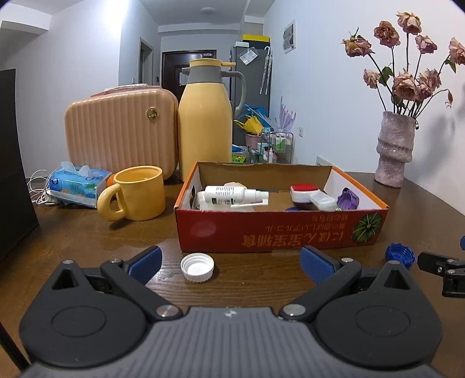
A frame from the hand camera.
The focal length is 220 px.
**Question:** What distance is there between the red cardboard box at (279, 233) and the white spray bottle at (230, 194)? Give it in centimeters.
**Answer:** 9.2 centimeters.

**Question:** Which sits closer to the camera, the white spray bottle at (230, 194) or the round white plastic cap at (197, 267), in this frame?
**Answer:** The round white plastic cap.

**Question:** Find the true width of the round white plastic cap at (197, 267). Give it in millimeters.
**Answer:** 41 millimeters.

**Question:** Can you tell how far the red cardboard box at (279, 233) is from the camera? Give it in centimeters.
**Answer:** 28.2 centimeters.

